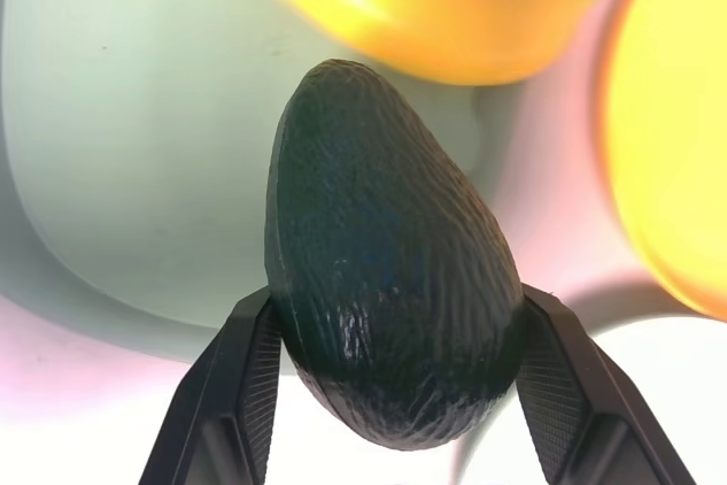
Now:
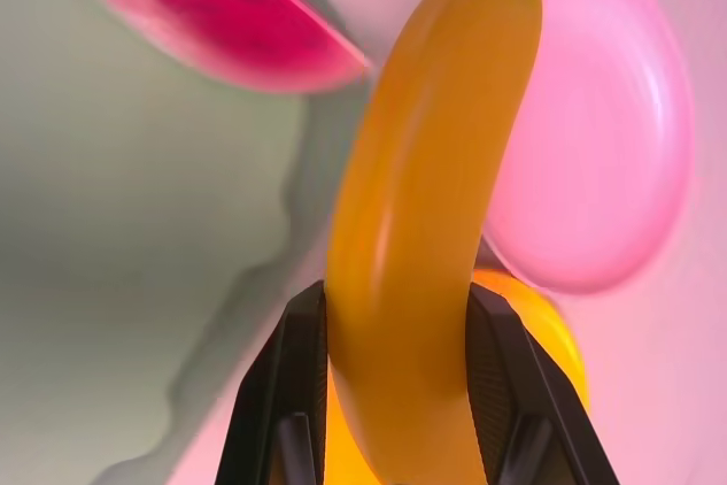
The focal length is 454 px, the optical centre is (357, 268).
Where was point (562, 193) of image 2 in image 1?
out of view
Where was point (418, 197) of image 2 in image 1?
out of view
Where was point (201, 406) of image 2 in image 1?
[514, 141]
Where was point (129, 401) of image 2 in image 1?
[446, 146]
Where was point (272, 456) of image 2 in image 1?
on the gripper
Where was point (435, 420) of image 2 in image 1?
out of view
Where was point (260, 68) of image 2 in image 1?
out of view
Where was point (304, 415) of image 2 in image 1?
on the gripper
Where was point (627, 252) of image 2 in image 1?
out of view
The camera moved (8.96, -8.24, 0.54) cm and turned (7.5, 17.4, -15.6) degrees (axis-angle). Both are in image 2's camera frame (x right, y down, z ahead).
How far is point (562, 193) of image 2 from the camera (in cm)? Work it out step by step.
Match in image 1: out of view, so can't triangulate
Estimated depth ≈ 27.8 cm
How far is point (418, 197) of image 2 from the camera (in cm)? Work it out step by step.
Match in image 1: out of view, so can't triangulate
Estimated depth ≈ 9.8 cm
